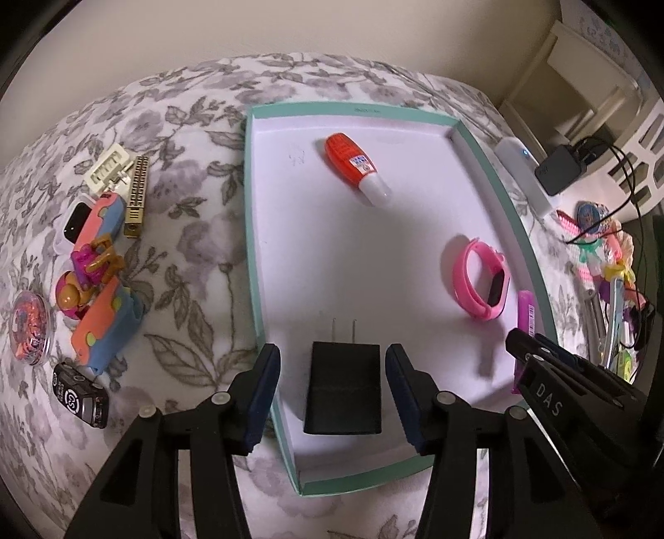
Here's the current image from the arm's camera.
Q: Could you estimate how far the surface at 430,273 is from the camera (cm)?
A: 18.4
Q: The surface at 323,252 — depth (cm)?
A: 17.7
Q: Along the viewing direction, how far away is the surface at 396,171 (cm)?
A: 21.2
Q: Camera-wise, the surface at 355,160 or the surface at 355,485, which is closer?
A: surface at 355,485
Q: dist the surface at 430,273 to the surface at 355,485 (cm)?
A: 15.6
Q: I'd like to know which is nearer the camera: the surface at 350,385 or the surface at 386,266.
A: surface at 350,385
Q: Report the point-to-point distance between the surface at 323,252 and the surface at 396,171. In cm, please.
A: 11.0
